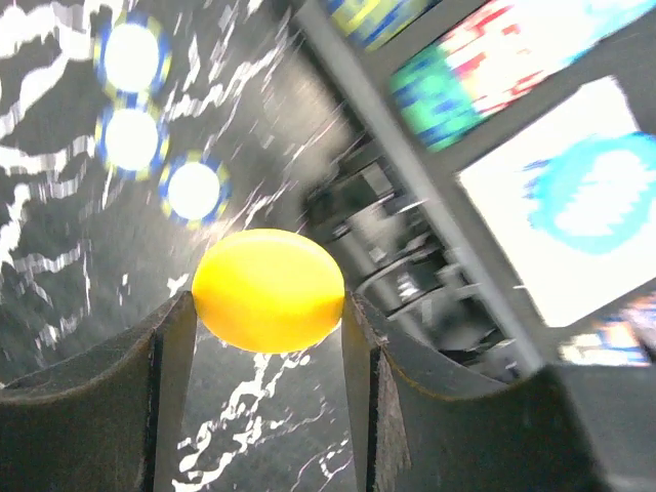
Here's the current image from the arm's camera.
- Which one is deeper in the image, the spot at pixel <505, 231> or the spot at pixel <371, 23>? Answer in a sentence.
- The spot at pixel <505, 231>, it's more distant.
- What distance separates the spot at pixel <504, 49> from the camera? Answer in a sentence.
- Its depth is about 17.7 cm.
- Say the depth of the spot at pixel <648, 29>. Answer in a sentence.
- I'd say 19.2 cm.
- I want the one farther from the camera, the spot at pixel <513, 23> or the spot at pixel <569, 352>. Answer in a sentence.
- The spot at pixel <569, 352> is deeper.
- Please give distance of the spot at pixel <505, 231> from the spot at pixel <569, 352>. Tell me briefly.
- Just about 7.3 cm.
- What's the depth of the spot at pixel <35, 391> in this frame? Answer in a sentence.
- The depth is 6.3 cm.
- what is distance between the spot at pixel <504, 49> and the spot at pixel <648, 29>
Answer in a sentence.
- The distance is about 6.6 cm.
